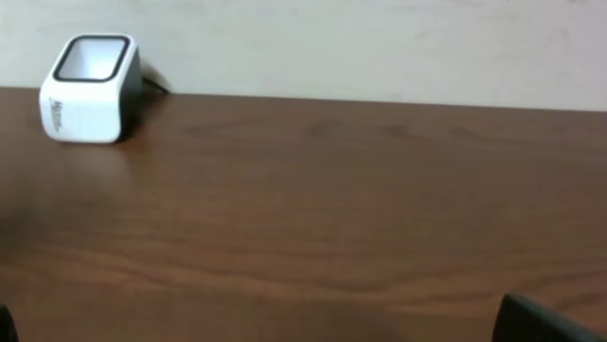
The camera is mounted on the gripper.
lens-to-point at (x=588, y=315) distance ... 317 mm.
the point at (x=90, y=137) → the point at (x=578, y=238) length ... 446 mm.
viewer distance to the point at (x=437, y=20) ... 546 mm.
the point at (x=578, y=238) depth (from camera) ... 385 mm.
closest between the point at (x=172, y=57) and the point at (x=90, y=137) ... The point at (x=90, y=137).
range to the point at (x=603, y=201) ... 431 mm.
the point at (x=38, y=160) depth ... 435 mm.
